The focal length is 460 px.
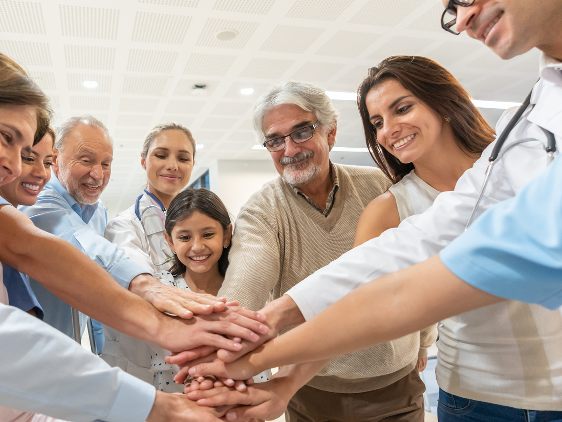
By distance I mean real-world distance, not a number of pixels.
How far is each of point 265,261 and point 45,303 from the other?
0.83 m

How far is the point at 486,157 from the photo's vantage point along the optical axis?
1.38 meters

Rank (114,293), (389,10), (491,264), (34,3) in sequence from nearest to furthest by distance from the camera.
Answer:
(491,264) < (114,293) < (34,3) < (389,10)

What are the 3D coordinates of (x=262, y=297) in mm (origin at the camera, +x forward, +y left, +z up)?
(1569, 74, -299)

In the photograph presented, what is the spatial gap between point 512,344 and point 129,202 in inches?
721

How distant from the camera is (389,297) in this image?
3.17 ft

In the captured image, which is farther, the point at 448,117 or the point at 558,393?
the point at 448,117

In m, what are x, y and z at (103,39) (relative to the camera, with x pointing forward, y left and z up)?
(5.31, 2.15, 2.06)

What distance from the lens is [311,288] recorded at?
4.33 ft

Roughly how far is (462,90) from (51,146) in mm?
1679

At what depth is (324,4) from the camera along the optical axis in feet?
17.0

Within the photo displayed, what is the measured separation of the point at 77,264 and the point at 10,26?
4797mm

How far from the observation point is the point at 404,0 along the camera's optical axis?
17.5 ft

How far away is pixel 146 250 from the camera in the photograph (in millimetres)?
2296

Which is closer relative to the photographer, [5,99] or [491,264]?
[491,264]

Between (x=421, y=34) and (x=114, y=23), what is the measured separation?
377cm

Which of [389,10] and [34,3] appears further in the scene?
[389,10]

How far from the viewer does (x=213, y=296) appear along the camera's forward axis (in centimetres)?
170

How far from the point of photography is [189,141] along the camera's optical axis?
2802 millimetres

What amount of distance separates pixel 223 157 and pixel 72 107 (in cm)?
493

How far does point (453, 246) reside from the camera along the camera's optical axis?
0.83 m

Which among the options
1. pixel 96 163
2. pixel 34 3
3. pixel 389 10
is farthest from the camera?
pixel 389 10

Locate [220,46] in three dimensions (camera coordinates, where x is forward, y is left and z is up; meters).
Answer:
(5.83, 0.80, 2.07)
